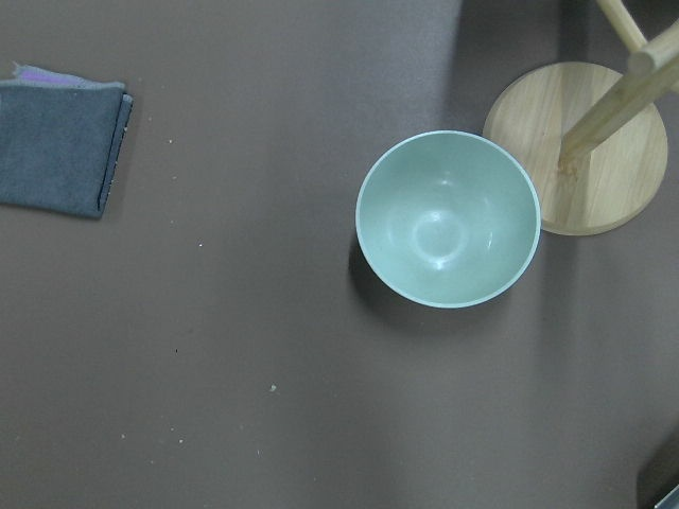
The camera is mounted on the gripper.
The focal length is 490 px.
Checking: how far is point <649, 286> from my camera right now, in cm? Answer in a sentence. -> Seen from the camera, point <649, 286> lies at a depth of 39.6 centimetres.
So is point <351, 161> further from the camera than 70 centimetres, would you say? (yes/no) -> no
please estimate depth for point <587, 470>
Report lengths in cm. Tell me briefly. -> By my estimate, point <587, 470> is 37.9 centimetres from the camera.
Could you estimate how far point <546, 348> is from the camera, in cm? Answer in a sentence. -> From the viewpoint of this photo, point <546, 348> is 39.5 centimetres away.
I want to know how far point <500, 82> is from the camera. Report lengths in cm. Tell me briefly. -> Along the camera's viewing axis, point <500, 82> is 43.2 centimetres out.
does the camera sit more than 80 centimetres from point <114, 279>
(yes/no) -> no
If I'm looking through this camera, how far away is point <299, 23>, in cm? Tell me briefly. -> Along the camera's viewing axis, point <299, 23> is 45.4 centimetres out.
